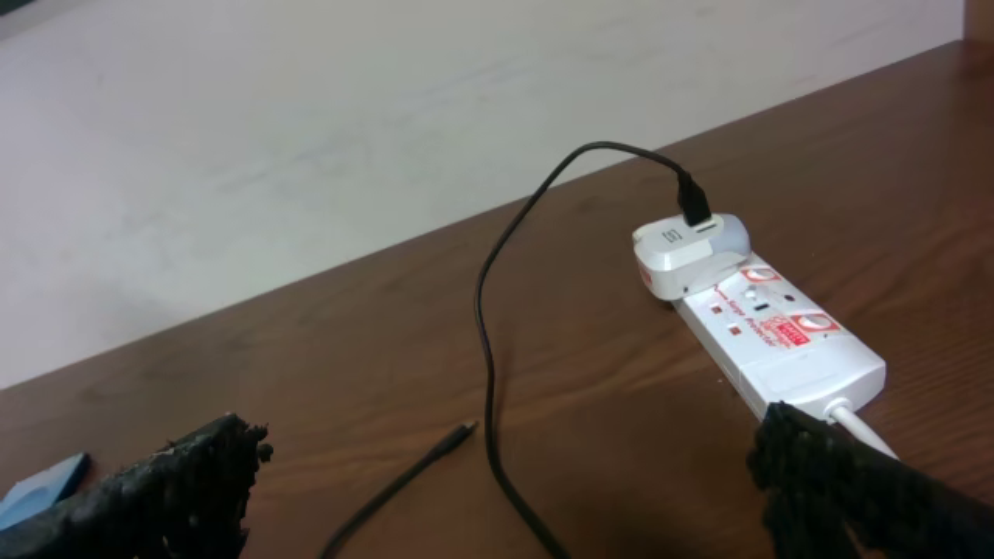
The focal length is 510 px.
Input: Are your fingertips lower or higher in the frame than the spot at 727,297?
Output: Lower
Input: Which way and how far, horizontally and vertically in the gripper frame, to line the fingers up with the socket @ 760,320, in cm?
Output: right by 15.2 / down by 7.0
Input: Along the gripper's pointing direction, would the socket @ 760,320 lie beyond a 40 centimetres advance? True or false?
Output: False
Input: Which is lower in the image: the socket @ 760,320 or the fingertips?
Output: The fingertips
